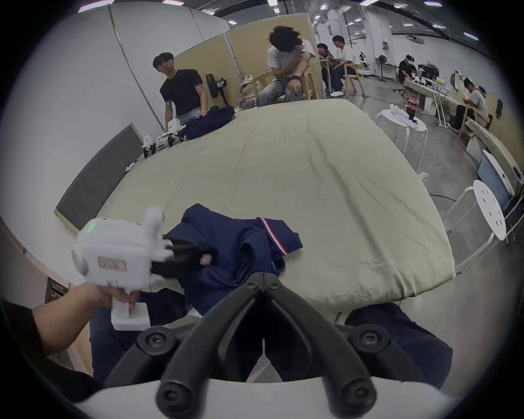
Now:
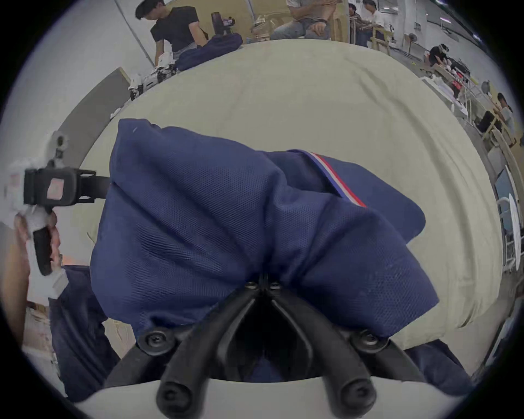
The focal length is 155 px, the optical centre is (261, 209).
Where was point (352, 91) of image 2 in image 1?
[301, 169]
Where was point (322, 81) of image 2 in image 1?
[284, 165]
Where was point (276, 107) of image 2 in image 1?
[257, 191]
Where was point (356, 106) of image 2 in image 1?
[300, 182]
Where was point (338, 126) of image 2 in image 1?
[287, 199]
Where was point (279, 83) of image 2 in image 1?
[259, 170]
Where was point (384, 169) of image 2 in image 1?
[307, 218]
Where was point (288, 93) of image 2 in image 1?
[264, 179]
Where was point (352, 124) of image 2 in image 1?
[295, 196]
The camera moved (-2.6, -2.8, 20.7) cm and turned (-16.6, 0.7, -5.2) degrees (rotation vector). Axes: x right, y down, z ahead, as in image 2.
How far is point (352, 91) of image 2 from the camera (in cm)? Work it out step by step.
In image 1: (301, 169)
Lens distortion: too large to triangulate
Depth: about 18.1 cm
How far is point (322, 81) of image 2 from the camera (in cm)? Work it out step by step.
In image 1: (284, 165)
Lens distortion: too large to triangulate
Depth: about 20.2 cm
